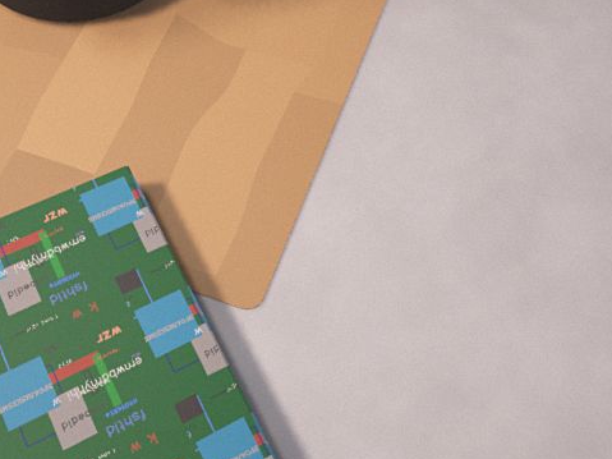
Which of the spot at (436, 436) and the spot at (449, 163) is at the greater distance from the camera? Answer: the spot at (449, 163)
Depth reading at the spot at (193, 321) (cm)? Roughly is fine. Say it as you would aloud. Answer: thirty-seven centimetres
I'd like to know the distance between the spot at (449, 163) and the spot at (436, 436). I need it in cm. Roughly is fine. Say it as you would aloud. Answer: fifteen centimetres
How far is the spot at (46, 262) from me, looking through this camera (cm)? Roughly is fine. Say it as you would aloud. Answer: thirty-eight centimetres
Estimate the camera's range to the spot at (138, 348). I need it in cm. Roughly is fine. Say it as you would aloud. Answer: thirty-seven centimetres
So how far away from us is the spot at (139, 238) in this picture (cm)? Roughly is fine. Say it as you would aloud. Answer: thirty-nine centimetres
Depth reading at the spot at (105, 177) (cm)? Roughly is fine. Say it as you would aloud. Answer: forty centimetres
